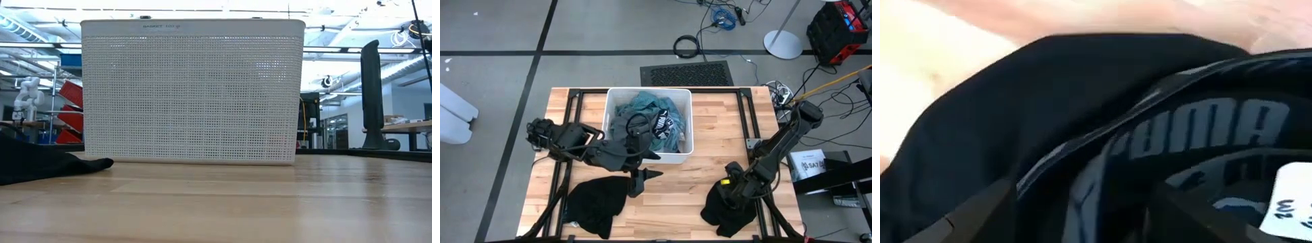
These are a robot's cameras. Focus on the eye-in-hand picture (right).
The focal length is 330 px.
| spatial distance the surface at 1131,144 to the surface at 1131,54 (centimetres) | 4.1 |
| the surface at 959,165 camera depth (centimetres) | 15.1 |
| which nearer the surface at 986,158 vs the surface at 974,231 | surface at 974,231 |
